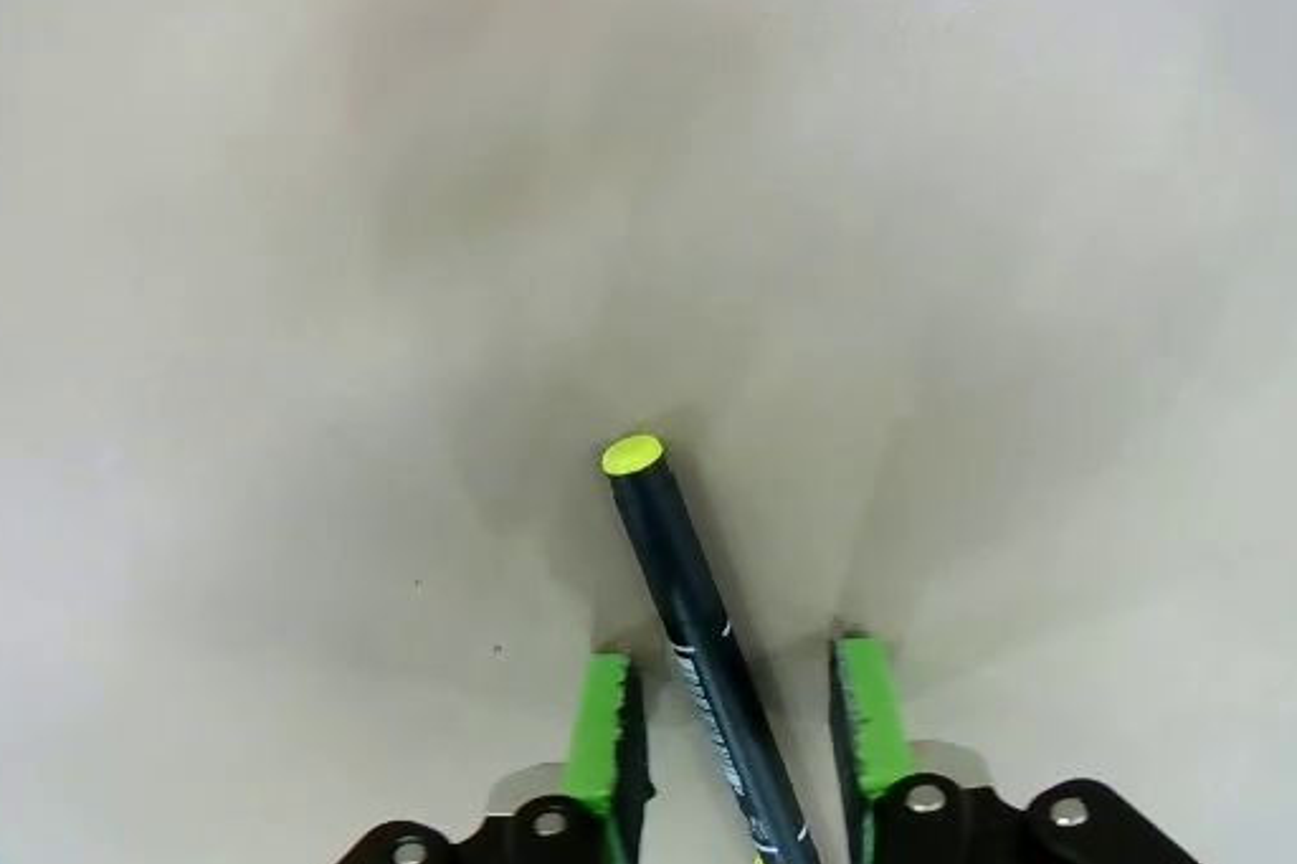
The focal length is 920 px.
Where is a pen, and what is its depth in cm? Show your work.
Location: (720, 698)
Endpoints: (697, 711), (756, 688)
Size in the image = √((756 − 697)² + (711 − 688)²) = 63 px
Actual size ≈ 1.1 cm
Depth = focal length × actual size / size in the image = 920 × 1.1 / 63 = 16.1 cm
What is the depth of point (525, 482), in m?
0.144
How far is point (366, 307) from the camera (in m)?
0.133
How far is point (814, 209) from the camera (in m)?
0.125
